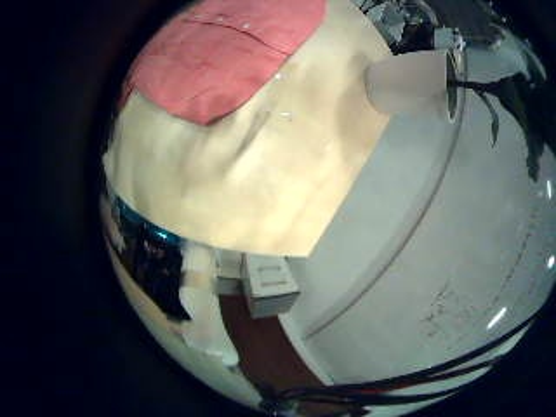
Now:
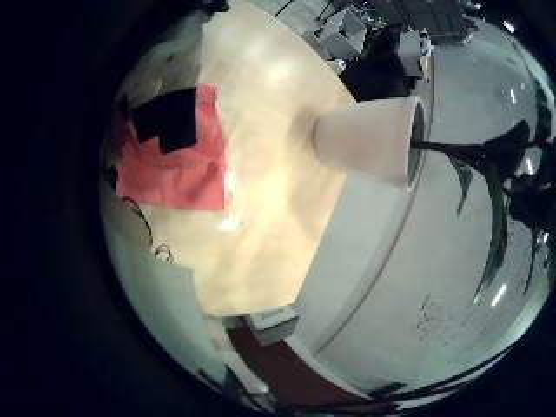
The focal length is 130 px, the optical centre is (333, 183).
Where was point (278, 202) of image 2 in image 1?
[328, 115]
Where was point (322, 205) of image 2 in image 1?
[362, 141]
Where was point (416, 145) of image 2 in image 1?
[449, 81]
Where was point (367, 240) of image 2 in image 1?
[391, 214]
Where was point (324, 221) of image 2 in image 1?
[360, 160]
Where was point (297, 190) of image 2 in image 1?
[345, 112]
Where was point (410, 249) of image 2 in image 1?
[436, 227]
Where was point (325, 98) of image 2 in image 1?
[375, 51]
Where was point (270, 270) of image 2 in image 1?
[298, 193]
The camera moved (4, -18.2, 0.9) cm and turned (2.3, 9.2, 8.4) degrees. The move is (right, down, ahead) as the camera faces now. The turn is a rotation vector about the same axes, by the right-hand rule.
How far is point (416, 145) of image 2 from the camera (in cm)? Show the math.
In image 1: (449, 81)
Lens distortion: too large to triangulate
Depth ≈ 20.7 cm
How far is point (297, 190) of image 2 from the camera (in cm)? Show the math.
In image 1: (345, 112)
Lens distortion: too large to triangulate
Depth ≈ 30.1 cm
